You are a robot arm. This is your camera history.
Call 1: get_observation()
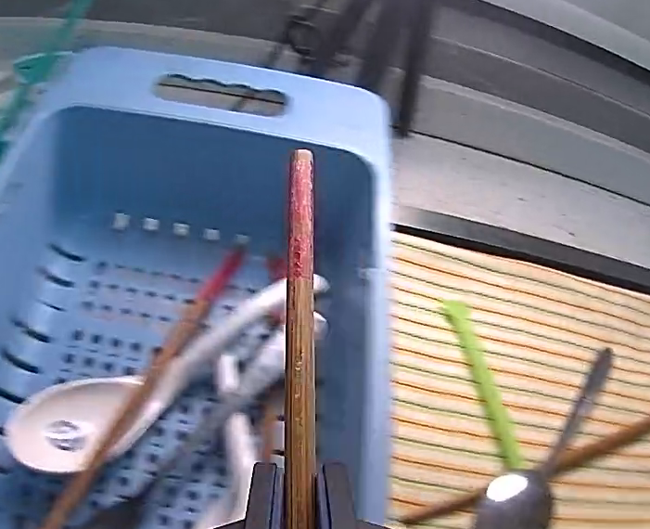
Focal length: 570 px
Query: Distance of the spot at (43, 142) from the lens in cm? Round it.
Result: 26 cm
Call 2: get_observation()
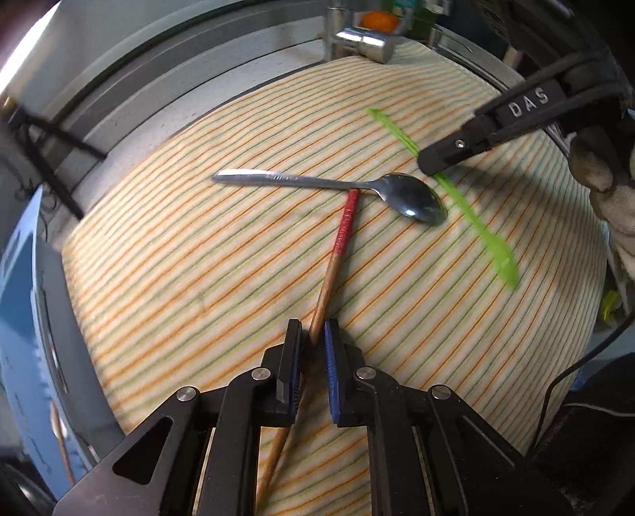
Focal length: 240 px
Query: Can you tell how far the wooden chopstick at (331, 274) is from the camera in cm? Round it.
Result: 13 cm
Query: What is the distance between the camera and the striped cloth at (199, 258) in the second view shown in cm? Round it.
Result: 14 cm
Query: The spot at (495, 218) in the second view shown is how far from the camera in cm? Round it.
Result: 14 cm
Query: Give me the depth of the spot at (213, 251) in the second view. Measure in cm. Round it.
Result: 14 cm
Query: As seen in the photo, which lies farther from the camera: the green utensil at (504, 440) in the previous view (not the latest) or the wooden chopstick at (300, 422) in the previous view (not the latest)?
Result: the green utensil
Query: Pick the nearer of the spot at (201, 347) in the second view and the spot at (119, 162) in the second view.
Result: the spot at (201, 347) in the second view
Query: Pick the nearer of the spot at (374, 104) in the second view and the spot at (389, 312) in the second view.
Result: the spot at (389, 312) in the second view
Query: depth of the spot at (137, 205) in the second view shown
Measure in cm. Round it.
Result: 16 cm
